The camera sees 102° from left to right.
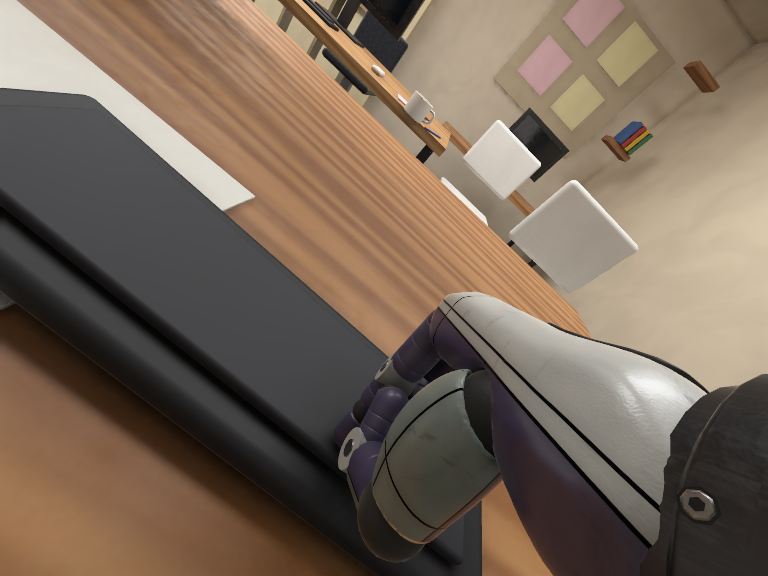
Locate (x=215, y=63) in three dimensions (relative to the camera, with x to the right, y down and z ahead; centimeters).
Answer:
(-22.6, -30.1, 41.5)

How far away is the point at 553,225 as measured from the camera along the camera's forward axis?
4.569 feet

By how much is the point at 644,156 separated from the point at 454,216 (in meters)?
3.740

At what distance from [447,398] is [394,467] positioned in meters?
0.024

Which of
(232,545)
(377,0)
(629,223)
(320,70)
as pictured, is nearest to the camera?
(232,545)

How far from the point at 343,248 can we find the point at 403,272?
3.57 inches

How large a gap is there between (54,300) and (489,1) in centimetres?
448.4

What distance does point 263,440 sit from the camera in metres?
0.142

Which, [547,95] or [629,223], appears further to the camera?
[547,95]

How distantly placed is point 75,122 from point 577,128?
453.1 cm

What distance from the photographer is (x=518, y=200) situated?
107.32 inches

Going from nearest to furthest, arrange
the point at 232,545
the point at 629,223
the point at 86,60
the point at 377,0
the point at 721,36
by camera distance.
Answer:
the point at 232,545 < the point at 86,60 < the point at 377,0 < the point at 629,223 < the point at 721,36

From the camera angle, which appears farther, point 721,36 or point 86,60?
point 721,36

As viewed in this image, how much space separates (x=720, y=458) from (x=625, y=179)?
4.194 metres

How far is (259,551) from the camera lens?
5.20 inches

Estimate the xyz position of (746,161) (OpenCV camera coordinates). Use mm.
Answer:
(2570, -897, 2194)

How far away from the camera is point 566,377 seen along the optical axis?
0.061 m

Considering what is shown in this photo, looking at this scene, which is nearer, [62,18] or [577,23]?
[62,18]

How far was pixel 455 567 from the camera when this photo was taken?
16.5cm

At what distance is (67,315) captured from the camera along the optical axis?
125 mm

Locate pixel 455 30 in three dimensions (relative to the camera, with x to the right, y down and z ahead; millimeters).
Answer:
(785, -2827, 3397)

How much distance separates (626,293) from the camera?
226.6 centimetres

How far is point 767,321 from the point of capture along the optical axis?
4.922 feet
